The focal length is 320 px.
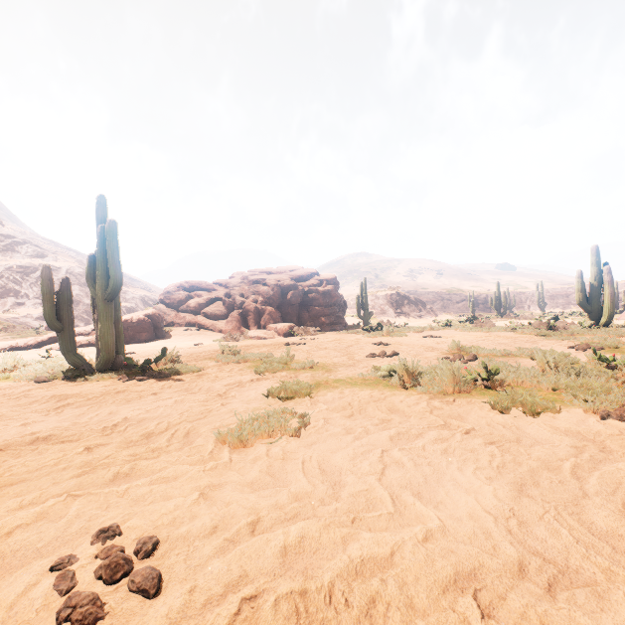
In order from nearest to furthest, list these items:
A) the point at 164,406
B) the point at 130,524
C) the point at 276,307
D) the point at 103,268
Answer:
the point at 130,524, the point at 164,406, the point at 103,268, the point at 276,307

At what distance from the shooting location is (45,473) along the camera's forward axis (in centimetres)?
220

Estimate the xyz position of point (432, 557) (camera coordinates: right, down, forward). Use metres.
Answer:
(0.49, 0.99, 1.29)

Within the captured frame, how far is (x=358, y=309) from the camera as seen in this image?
22.0 meters

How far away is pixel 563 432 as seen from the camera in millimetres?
2558

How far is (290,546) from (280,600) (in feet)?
0.90

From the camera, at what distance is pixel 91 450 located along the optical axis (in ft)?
8.48

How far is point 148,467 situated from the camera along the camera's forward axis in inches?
86.8

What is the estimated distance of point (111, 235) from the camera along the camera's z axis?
6.23 meters

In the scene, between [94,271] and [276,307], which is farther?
[276,307]

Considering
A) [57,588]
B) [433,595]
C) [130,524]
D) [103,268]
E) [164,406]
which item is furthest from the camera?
[103,268]

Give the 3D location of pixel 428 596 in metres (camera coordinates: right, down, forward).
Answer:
(0.40, 0.99, 1.11)

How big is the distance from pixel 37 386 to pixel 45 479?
4605 millimetres

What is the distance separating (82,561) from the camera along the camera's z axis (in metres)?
1.32

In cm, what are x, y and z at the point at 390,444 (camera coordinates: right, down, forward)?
(60, 102, 245)

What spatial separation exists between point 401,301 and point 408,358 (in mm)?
27556

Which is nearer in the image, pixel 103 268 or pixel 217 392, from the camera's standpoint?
pixel 217 392

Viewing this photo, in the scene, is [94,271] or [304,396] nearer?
[304,396]

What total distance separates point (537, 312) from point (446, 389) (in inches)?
2348

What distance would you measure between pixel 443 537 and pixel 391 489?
444 mm

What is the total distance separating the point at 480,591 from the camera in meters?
1.14

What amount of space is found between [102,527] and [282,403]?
7.62 ft

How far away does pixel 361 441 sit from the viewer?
97.7 inches
